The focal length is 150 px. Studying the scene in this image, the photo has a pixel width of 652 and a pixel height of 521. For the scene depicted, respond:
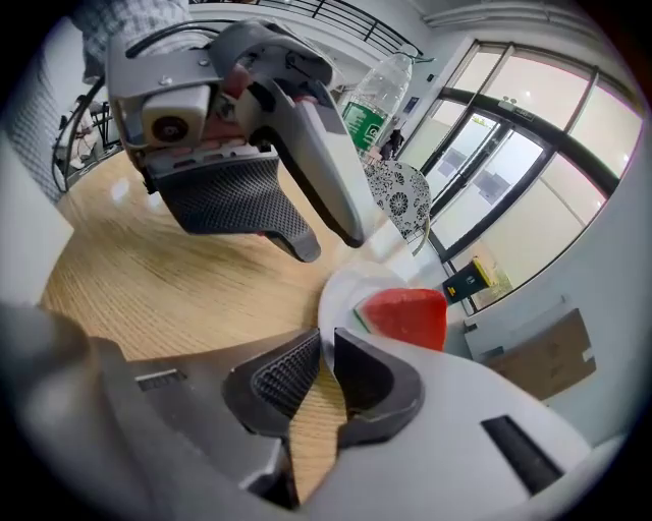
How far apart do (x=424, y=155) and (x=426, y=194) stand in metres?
3.043

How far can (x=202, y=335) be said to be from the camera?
2.91 inches

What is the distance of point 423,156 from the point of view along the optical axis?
243.8 centimetres

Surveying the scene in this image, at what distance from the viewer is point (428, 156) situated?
2.335m

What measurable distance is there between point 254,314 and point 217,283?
3.6 cm

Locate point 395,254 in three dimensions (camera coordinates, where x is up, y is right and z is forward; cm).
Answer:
(0.1, 11.2, 23.4)

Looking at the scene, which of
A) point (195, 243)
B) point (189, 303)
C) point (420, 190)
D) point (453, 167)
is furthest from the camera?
point (453, 167)

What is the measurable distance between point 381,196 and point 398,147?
9.900 feet

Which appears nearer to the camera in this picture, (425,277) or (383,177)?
(383,177)

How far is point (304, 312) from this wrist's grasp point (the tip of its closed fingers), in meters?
0.016

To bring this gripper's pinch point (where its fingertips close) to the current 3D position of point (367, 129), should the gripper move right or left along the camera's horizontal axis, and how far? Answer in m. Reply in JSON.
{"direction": "right", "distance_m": 0.077}

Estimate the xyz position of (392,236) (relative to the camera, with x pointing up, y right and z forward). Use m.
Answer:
(0.034, 0.122, 0.267)

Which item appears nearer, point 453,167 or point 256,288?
point 256,288

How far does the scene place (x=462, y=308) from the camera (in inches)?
61.30

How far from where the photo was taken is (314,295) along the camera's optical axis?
0.129m

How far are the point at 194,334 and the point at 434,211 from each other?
9.817 ft

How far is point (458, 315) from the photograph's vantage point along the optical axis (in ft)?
4.716

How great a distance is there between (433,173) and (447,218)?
91.7cm

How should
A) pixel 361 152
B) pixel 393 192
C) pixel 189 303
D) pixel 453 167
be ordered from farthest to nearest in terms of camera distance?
pixel 453 167
pixel 393 192
pixel 361 152
pixel 189 303

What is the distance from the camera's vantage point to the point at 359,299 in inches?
5.70

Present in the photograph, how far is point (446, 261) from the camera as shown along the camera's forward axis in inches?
77.86

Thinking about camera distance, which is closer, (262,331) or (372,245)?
(262,331)

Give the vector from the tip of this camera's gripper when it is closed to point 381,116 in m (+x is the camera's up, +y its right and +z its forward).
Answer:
(0.285, 0.100, 0.091)

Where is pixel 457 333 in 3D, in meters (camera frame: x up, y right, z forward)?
(-0.839, 1.417, 1.250)

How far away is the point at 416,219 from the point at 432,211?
2407 mm

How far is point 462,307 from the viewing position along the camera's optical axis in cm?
156.6

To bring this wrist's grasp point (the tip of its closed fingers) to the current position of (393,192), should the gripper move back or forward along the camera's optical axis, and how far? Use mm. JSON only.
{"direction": "forward", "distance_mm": 473}
